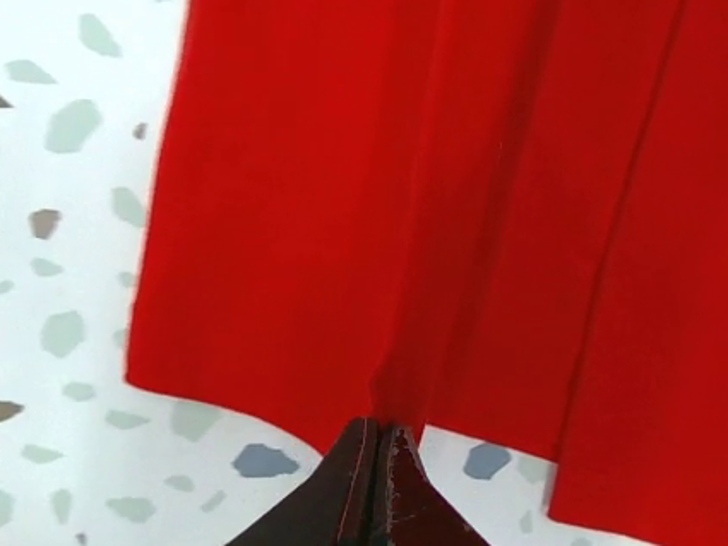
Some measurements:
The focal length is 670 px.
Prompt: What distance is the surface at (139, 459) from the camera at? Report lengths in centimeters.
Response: 22.8cm

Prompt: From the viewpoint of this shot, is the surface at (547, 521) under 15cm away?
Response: No

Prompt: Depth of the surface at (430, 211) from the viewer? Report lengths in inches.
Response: 7.7in

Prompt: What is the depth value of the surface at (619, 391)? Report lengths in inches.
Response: 7.7in

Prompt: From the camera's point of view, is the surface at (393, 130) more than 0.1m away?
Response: Yes

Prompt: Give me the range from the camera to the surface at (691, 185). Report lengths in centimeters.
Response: 18.4cm

